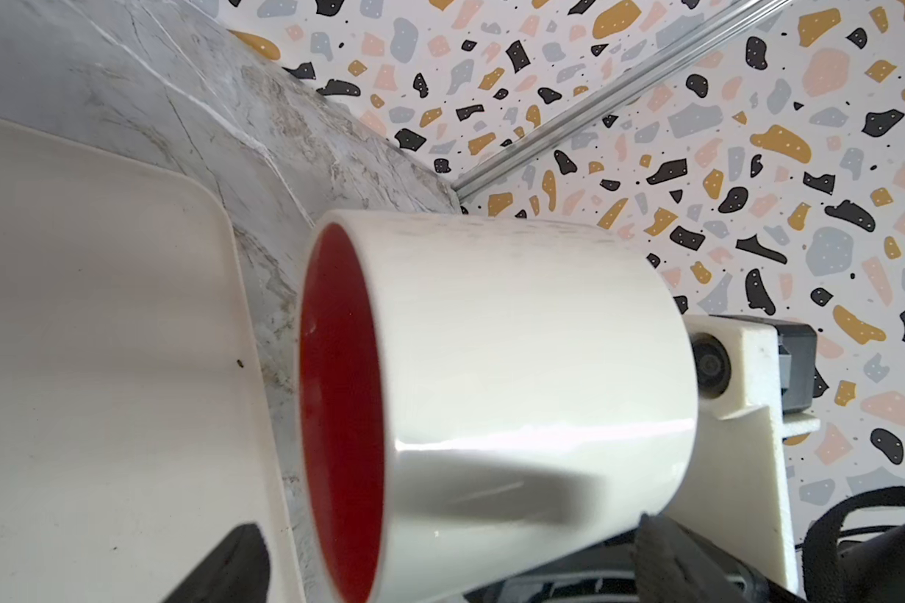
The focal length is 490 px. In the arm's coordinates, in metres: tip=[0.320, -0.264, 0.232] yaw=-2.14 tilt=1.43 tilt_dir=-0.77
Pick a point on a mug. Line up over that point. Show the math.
Mug: pixel (501, 401)
Where the gripper would land: (456, 545)
Error right in the picture ≈ -0.016 m (as if seen from straight overhead; perspective puts the point's pixel right of the landing spot)
Error up in the picture ≈ 0.014 m
Picture right, in the arm's axes = (cos(yaw), sin(yaw)) = (cos(-2.14), sin(-2.14)) = (-0.539, -0.842)
Picture up, in the arm's axes = (-sin(yaw), cos(yaw)) = (0.842, -0.539)
Move = error right * picture right + error up * picture up = -0.016 * (-0.539, -0.842) + 0.014 * (0.842, -0.539) = (0.020, 0.006) m
Goal = tip + move = (0.320, -0.264) + (0.020, 0.006) = (0.340, -0.258) m
Distance to move = sqrt(0.020^2 + 0.006^2) = 0.021 m
Lined up before moving (within 0.02 m)? 0.021 >= 0.02, so no
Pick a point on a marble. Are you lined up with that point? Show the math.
Marble: pixel (40, 34)
Where the gripper would land: (456, 545)
Error right in the picture ≈ -0.149 m
Error up in the picture ≈ 0.282 m
Picture right, in the arm's axes = (cos(yaw), sin(yaw)) = (cos(-2.14), sin(-2.14)) = (-0.539, -0.842)
Picture up, in the arm's axes = (-sin(yaw), cos(yaw)) = (0.842, -0.539)
Move = error right * picture right + error up * picture up = -0.149 * (-0.539, -0.842) + 0.282 * (0.842, -0.539) = (0.318, -0.027) m
Goal = tip + move = (0.320, -0.264) + (0.318, -0.027) = (0.638, -0.291) m
Distance to move = sqrt(0.318^2 + (-0.027)^2) = 0.319 m
Lined up (within 0.02 m)? 0.319 >= 0.02, so no
